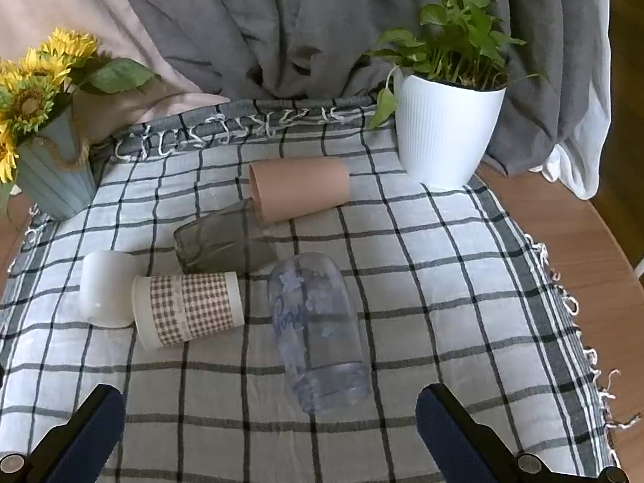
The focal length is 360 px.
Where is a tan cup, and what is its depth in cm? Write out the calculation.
Position in the image: (288, 189)
Edges: (295, 158), (305, 214)
Size in the image = √((305 − 295)² + (214 − 158)²) = 57 px
Physical size ≈ 6.4 cm
Distance from the camera = focal length × physical size ÷ size in the image = 360 × 6.4 ÷ 57 = 40.4 cm
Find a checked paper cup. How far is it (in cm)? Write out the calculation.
Position in the image: (175, 308)
Edges: (134, 315), (240, 296)
Size in the image = √((240 − 134)² + (315 − 296)²) = 108 px
Physical size ≈ 9.3 cm
Distance from the camera = focal length × physical size ÷ size in the image = 360 × 9.3 ÷ 108 = 31.0 cm
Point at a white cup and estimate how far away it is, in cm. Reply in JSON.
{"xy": [110, 274], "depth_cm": 32.5}
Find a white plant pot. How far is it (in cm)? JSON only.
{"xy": [444, 126], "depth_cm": 33.9}
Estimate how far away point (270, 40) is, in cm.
42.7
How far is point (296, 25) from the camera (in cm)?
38.7
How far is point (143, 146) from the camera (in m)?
0.539
